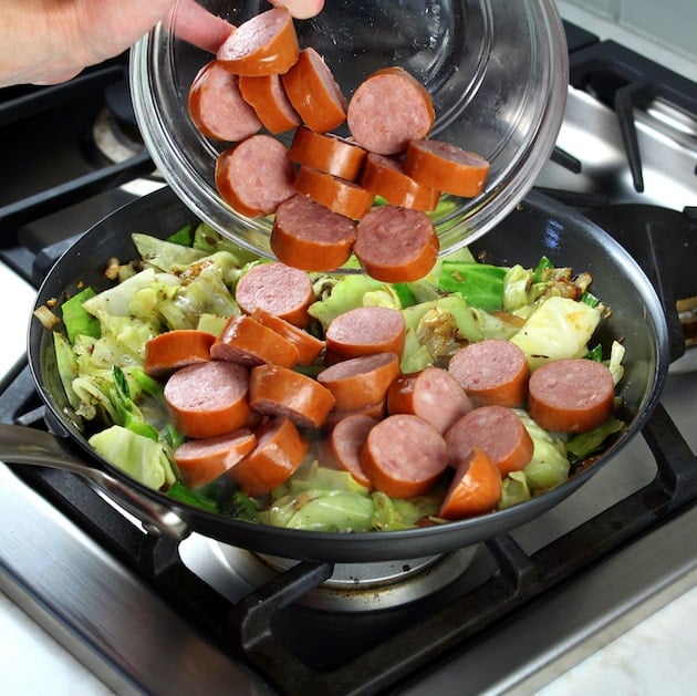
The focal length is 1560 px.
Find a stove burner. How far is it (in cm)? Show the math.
Pixel: (337, 585)
Edges: (185, 563), (459, 577)
Size in the image = √((459 − 185)² + (577 − 563)²) = 274 px
True size ≈ 11.8 cm
Depth = focal length × true size / size in the image = 1560 × 11.8 / 274 = 67.2 cm
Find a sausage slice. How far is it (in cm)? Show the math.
Pixel: (490, 438)
Edges: (446, 432), (533, 445)
Size in the image = √((533 − 446)² + (445 − 432)²) = 88 px
True size ≈ 3.7 cm
Depth = focal length × true size / size in the image = 1560 × 3.7 / 88 = 65.6 cm
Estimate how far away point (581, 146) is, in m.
0.885
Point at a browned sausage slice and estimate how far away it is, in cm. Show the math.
Pixel: (404, 456)
Edges: (360, 458), (447, 453)
Size in the image = √((447 − 360)² + (458 − 453)²) = 87 px
True size ≈ 3.7 cm
Depth = focal length × true size / size in the image = 1560 × 3.7 / 87 = 66.3 cm
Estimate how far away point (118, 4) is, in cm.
59.6
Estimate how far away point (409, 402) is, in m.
0.675
